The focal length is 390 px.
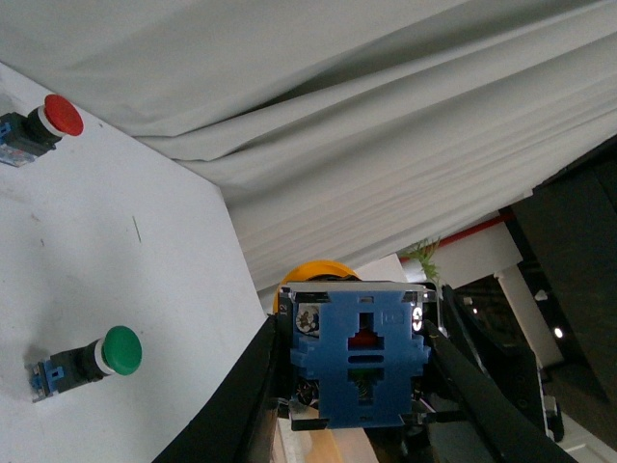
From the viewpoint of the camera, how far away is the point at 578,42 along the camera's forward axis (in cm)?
68.9

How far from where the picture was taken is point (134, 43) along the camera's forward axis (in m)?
0.40

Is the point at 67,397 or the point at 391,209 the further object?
the point at 391,209

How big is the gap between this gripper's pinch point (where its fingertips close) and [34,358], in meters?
0.31

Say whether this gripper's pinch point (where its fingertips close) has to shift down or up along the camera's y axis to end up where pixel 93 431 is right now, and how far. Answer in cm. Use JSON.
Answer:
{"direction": "down", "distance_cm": 14.5}

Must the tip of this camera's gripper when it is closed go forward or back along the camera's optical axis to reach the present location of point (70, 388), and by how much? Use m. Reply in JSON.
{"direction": "forward", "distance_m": 0.193}

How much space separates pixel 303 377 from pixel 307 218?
0.99 metres

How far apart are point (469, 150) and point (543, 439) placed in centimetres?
108.4

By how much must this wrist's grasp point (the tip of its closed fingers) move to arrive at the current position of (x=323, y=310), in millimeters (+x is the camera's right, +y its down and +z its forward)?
(-6, -6, -18)

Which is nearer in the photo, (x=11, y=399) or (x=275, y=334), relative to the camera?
(x=275, y=334)

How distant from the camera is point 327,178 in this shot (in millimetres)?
920

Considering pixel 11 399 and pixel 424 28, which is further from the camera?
pixel 424 28

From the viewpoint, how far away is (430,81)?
0.65 meters

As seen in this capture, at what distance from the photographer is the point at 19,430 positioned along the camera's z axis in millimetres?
271

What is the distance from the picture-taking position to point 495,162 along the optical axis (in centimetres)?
130.4

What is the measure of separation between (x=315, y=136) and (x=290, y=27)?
282 millimetres

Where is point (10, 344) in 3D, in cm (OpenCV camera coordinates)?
(-22.7, 8.2, 28.9)

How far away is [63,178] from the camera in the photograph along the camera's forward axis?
0.42 meters

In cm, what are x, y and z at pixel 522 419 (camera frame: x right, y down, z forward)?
(3.7, 3.2, 6.7)

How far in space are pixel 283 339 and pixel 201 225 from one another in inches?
26.15

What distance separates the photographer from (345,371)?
0.273ft

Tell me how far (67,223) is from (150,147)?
0.896 ft

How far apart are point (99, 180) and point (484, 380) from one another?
0.51 m

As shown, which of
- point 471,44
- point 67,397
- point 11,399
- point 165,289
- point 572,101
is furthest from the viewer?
point 572,101

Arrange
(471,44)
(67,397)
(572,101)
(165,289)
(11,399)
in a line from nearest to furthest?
(11,399), (67,397), (165,289), (471,44), (572,101)

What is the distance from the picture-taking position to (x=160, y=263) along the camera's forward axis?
54.0 centimetres

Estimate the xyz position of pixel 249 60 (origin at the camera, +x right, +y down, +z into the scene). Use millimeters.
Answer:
(-76, -224, 484)
